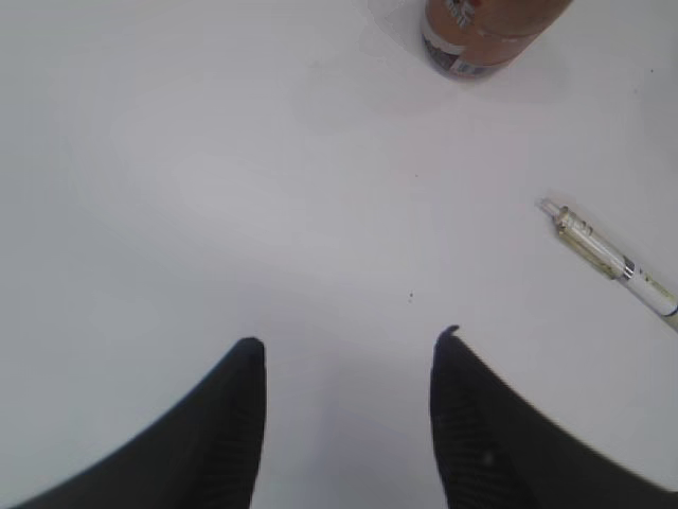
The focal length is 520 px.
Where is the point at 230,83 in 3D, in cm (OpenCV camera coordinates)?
(-5.9, -8.3, 28.3)

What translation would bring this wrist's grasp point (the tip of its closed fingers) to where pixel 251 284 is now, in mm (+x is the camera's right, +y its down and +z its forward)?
(-49, -6, 158)

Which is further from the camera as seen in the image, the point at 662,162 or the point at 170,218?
the point at 662,162

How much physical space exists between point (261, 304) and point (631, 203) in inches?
8.57

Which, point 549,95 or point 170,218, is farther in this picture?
point 549,95

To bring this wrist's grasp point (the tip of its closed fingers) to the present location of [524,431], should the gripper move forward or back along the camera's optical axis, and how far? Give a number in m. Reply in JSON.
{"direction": "back", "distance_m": 0.040}

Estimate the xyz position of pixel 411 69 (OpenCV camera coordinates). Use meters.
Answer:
(0.041, -0.094, 0.293)

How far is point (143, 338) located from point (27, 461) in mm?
82

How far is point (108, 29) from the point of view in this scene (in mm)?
279

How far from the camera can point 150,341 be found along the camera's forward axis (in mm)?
272

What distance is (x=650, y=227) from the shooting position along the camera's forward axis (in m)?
0.301

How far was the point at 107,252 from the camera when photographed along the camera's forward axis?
27.3 centimetres

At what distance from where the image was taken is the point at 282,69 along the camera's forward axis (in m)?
0.286

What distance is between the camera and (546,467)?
71 mm

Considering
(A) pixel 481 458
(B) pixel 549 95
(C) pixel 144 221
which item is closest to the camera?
(A) pixel 481 458

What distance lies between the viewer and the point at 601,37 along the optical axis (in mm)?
304

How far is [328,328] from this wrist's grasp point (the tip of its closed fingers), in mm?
162

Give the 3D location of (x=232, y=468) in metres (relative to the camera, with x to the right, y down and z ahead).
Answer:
(-0.018, 0.039, 0.089)

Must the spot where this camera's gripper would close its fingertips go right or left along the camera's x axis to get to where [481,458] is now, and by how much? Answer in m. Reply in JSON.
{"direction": "right", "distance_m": 0.021}

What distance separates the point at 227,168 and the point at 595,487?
0.244 metres

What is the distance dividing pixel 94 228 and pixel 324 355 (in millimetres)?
138

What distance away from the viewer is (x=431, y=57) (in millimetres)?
294

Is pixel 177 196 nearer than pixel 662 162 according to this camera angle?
Yes

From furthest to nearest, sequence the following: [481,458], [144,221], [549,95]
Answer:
[549,95] → [144,221] → [481,458]

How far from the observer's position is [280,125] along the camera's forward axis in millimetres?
284

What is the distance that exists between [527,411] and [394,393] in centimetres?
20.3

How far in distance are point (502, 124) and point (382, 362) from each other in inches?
5.87
